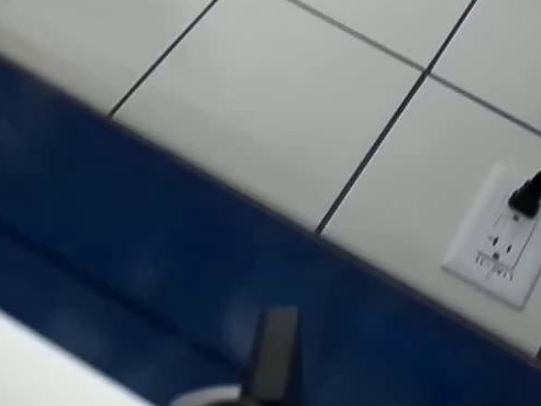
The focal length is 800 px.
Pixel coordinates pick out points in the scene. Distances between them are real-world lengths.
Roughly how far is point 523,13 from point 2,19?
18.68 inches

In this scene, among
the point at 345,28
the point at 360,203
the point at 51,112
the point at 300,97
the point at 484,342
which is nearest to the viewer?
the point at 484,342

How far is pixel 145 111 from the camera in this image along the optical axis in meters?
0.679

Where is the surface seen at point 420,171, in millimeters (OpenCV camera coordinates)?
(126, -27, 667)

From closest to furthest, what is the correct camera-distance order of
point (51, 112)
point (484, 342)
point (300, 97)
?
point (484, 342) < point (51, 112) < point (300, 97)

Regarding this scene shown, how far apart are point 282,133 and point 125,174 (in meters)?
0.412

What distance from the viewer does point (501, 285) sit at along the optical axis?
61.7cm

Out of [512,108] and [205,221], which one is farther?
[512,108]

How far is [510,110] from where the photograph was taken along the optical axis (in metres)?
0.707

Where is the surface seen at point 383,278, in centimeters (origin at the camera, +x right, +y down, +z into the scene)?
(3.7, 2.5, 25.7)

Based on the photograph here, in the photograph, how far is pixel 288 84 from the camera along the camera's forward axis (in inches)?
27.72

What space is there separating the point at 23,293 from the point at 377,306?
10.7cm

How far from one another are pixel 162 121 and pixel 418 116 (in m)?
0.218

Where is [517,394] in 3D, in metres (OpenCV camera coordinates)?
(0.076, 0.059, 0.239)

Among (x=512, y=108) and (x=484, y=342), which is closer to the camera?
(x=484, y=342)

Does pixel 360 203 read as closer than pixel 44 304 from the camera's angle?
No

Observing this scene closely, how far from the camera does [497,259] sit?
0.628 m

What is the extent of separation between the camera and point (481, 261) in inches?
24.64

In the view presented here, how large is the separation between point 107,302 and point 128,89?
46.4 cm

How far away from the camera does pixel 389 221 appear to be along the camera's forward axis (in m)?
0.640

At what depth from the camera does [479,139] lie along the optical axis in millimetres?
686

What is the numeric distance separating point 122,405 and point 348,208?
0.411 m

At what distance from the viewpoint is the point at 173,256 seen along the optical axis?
25.7cm
